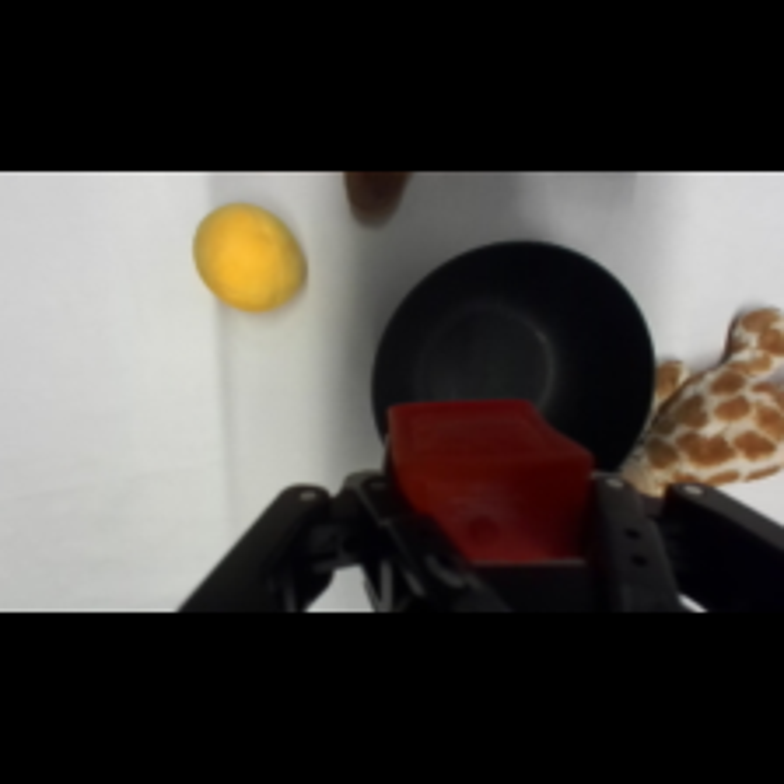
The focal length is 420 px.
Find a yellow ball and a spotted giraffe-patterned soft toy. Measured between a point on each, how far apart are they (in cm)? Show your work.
Yellow ball: at (250, 257), depth ≈ 25.0 cm
Spotted giraffe-patterned soft toy: at (726, 421), depth ≈ 28.2 cm
Offset in the image plane ≈ 32.2 cm
Depth offset = 28.2 - 25.0 = 3.2 cm
Distance = sqrt(offset in the image plane^2 + depth offset^2) = sqrt(32.2^2 + 3.2^2) = 32.4 cm
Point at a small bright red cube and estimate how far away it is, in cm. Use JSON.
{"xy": [484, 477], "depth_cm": 11.1}
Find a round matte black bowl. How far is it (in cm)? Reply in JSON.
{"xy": [526, 299], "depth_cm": 29.7}
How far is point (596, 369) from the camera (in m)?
0.295
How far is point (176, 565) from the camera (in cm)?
34.5
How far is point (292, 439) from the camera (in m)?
0.328
